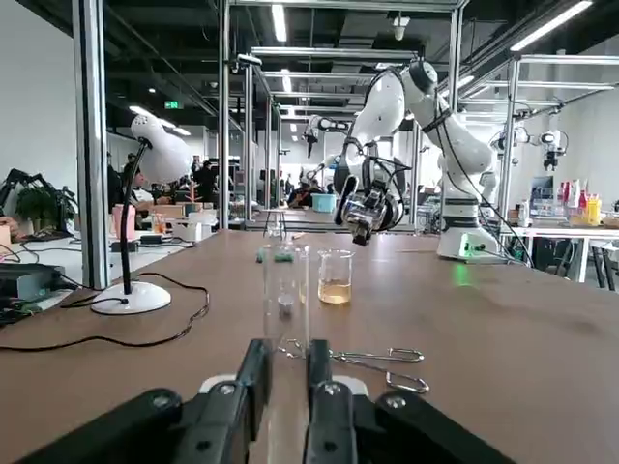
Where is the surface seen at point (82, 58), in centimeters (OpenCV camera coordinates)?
(-44.8, -35.1, 73.0)

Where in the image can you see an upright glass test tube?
[285, 291]

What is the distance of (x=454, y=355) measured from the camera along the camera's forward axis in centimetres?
52.4

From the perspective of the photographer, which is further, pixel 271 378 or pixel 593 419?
pixel 593 419

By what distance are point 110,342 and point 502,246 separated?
4.069ft

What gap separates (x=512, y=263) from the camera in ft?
4.051

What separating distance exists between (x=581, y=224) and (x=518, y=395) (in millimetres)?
2954

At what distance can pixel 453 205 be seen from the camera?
4.202 ft

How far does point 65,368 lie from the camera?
0.455m

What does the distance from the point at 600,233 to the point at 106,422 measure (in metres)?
3.323

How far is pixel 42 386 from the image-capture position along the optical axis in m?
0.413

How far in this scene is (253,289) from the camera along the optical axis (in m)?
0.845

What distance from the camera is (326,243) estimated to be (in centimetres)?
159.7

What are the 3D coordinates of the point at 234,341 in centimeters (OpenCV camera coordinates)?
(-11.3, 15.4, 55.1)

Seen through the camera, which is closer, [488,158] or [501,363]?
[501,363]

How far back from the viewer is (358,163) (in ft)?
3.226

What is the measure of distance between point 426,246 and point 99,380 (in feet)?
4.469

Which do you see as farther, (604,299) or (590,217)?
(590,217)
